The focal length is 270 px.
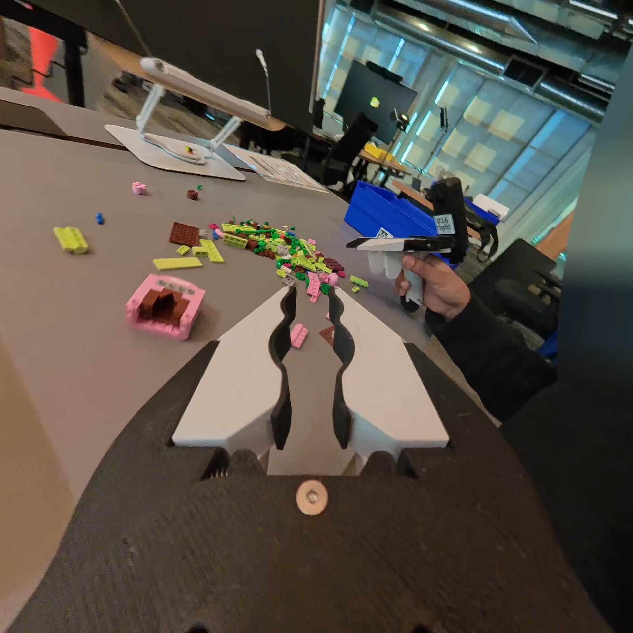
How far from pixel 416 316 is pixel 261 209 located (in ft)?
1.188

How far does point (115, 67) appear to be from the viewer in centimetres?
176.8

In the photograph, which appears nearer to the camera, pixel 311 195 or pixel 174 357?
pixel 174 357

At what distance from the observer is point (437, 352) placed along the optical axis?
0.430 metres

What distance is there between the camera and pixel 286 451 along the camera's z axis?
7.81 inches

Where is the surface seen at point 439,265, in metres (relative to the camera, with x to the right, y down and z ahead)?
(0.185, -0.076, 0.398)

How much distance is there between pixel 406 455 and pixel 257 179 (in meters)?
0.715

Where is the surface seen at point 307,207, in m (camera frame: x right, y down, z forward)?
(-0.024, -0.273, 0.666)

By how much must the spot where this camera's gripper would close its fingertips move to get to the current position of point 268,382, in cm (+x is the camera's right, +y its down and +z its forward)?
(-1.4, 3.4, -7.4)

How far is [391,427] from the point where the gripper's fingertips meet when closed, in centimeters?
9.8

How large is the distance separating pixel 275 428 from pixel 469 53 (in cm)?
749.9

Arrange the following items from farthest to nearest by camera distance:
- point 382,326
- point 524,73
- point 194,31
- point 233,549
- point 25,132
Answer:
point 524,73
point 194,31
point 25,132
point 382,326
point 233,549

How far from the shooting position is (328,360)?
291 millimetres

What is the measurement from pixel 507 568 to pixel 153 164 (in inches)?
23.44

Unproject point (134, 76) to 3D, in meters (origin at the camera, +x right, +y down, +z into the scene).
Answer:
(-2.511, -3.301, 3.661)

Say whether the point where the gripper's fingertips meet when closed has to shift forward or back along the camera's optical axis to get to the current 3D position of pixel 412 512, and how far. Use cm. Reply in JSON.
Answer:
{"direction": "back", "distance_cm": 10.4}

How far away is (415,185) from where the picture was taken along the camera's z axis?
208.3 cm

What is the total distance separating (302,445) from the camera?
207 mm

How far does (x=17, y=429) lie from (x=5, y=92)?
59.5 cm

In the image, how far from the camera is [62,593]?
4.2 cm

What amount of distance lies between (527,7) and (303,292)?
541.2 cm

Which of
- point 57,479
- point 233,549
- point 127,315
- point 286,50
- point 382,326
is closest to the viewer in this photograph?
point 233,549

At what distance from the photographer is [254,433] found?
66mm

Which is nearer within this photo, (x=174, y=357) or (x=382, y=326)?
(x=382, y=326)

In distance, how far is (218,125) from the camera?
4090 mm

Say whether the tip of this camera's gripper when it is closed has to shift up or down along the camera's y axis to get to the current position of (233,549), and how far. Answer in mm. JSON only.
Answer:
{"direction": "down", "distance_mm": 53}

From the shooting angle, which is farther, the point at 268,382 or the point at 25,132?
the point at 25,132
